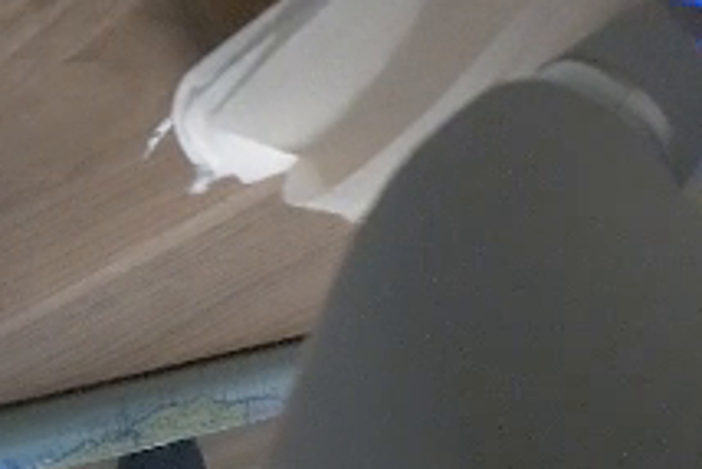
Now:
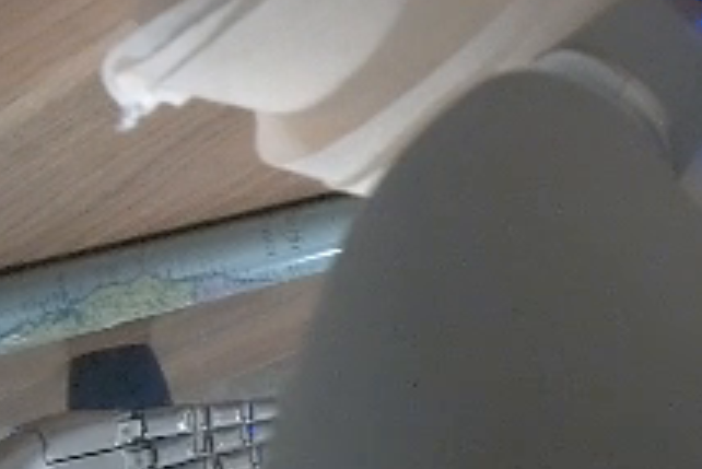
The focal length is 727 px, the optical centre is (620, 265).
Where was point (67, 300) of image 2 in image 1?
[127, 420]
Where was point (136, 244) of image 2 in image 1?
[194, 366]
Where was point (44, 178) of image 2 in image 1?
[119, 321]
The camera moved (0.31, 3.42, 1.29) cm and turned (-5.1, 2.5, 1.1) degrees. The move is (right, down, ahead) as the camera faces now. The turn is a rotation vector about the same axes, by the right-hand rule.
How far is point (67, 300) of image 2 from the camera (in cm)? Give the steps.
In image 1: (127, 420)
Lens distortion: small, but non-square pixels can throw off triangulation
Depth: about 40.6 cm
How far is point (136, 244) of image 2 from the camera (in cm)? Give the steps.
In image 1: (194, 366)
Lens distortion: small, but non-square pixels can throw off triangulation
Depth: about 42.2 cm
